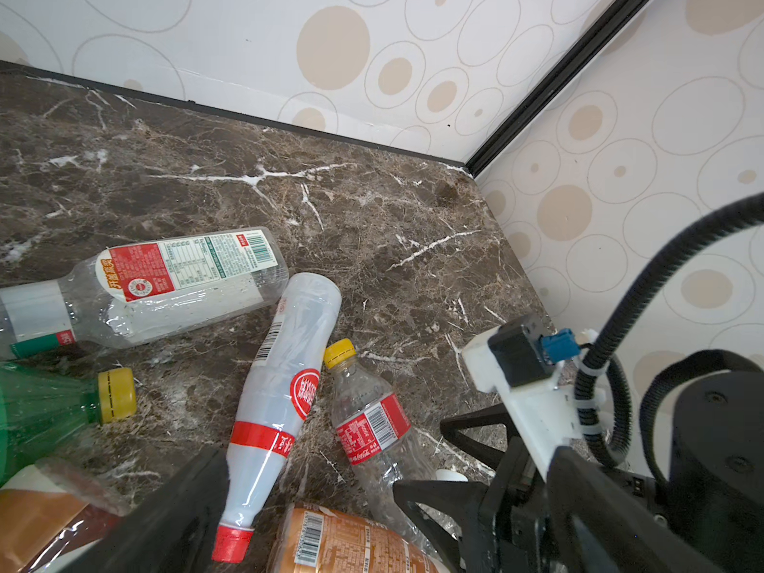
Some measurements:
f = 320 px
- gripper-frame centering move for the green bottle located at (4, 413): left 7.7 inches, down 1.7 inches
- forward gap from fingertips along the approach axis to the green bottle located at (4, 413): 2.3 inches
